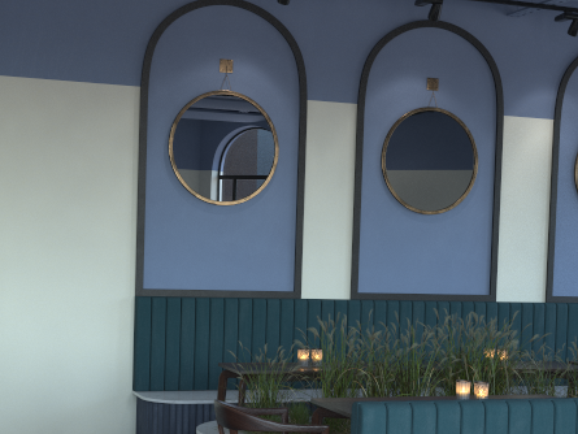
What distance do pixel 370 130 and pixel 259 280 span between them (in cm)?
149

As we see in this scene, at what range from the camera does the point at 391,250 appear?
919 centimetres

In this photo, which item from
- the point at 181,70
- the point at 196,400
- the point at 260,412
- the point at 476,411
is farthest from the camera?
the point at 181,70

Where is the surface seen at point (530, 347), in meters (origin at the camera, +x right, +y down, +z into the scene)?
(2.01, 1.09, 9.52)

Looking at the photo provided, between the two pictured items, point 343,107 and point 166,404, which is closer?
point 166,404

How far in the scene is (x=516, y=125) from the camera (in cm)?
958

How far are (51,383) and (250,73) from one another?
2742 mm

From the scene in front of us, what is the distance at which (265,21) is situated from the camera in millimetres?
8854

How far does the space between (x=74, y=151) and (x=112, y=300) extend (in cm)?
111

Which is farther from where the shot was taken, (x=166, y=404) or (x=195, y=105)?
(x=195, y=105)

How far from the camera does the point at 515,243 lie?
9.56 meters

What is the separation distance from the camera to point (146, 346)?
843 cm

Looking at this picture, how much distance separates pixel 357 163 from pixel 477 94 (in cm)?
121

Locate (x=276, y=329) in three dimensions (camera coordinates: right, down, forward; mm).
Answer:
(-99, 859, 8769)

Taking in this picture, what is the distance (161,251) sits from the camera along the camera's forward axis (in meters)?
8.56

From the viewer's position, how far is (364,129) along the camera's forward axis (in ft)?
29.9

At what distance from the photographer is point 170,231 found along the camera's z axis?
8587 millimetres

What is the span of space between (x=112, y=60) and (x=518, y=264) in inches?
146

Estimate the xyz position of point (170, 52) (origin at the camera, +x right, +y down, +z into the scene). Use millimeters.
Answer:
(-868, -1201, 8607)

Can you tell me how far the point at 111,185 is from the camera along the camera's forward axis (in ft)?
27.7

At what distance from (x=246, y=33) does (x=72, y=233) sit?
2.00m

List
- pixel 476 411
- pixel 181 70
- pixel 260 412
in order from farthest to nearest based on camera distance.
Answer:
pixel 181 70 → pixel 260 412 → pixel 476 411

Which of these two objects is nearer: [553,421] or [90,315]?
[553,421]
